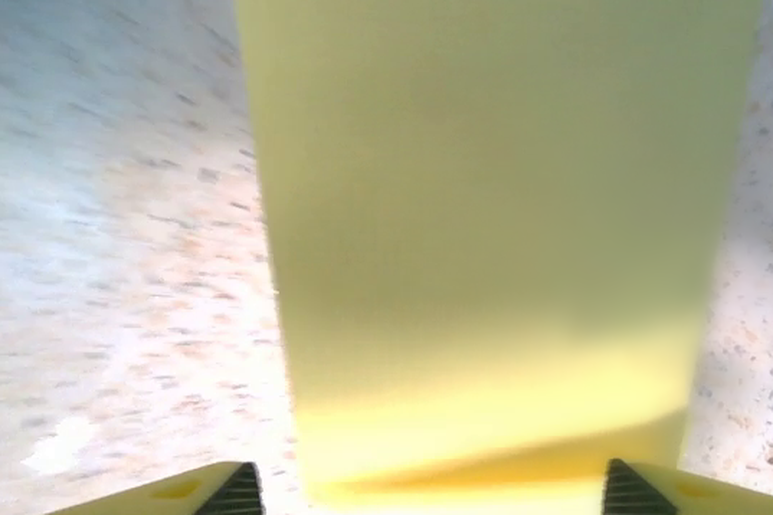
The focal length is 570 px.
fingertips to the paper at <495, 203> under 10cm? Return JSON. {"result": true}
